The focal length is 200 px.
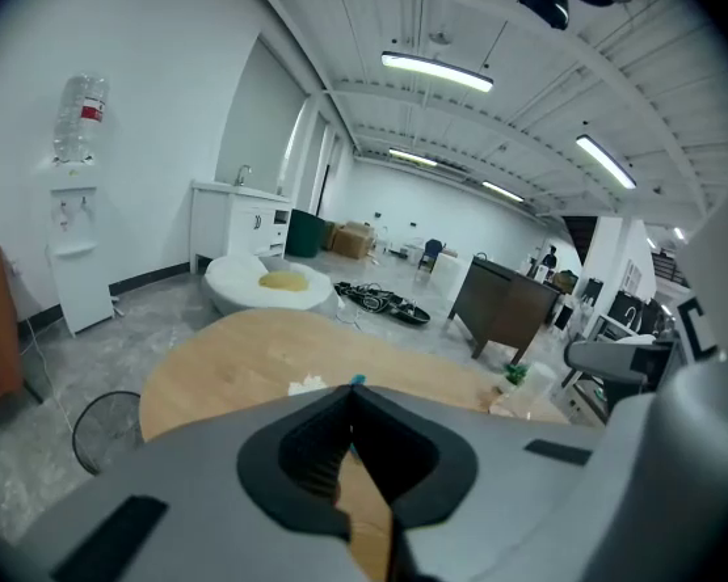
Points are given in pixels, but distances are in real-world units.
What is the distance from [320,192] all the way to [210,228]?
10.998 ft

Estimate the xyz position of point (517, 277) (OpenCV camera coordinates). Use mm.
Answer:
(1082, -95, 1216)

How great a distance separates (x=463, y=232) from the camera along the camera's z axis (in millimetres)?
5437

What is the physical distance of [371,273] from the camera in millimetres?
3102

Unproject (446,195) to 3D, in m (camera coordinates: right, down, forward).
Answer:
(2.403, -2.723, 5.194)

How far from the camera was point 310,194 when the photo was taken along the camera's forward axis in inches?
144.36

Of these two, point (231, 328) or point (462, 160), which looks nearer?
point (231, 328)

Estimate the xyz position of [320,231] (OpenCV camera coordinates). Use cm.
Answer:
(-62.0, -86.9, 274.6)

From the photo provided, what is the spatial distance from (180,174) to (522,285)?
8.662ft

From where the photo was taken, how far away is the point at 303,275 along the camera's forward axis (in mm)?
1410

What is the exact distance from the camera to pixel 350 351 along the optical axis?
1.470 ft

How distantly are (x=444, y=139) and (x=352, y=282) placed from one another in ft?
12.131

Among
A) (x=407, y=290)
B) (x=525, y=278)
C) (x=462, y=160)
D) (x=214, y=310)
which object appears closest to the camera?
(x=214, y=310)

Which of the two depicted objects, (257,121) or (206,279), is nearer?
(206,279)

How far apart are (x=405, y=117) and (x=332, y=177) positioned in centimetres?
214.6

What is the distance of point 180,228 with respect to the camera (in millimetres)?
1170

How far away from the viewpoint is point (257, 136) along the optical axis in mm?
1719

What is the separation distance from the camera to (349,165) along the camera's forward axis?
197.37 inches

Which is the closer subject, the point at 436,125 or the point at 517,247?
the point at 436,125

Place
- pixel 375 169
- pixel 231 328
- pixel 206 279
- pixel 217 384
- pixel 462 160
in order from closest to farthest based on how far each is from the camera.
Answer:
pixel 217 384 < pixel 231 328 < pixel 206 279 < pixel 462 160 < pixel 375 169

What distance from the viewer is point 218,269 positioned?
108.0 centimetres

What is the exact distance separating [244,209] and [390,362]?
5.063 feet

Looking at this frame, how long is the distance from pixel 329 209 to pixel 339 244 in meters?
1.543
